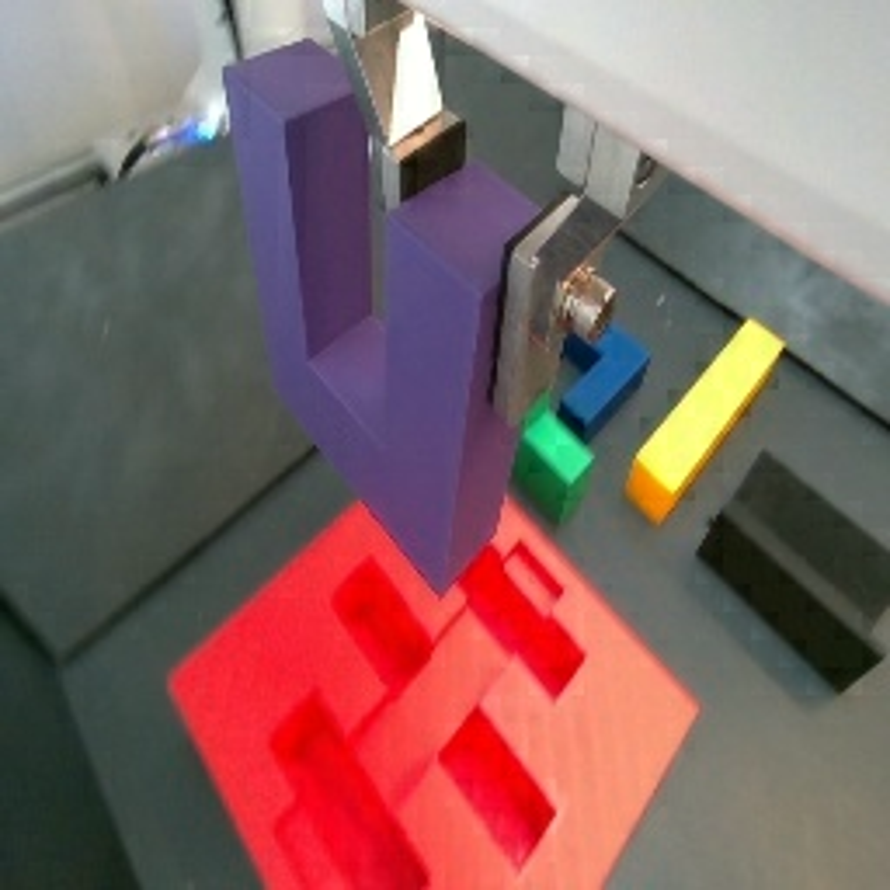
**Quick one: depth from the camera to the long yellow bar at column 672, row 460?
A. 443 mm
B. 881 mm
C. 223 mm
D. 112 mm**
A

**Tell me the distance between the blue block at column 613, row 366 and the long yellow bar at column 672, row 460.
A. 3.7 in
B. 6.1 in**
A

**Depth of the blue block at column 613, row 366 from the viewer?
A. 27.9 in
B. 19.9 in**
B

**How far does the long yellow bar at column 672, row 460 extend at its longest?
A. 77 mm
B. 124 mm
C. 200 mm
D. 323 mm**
C

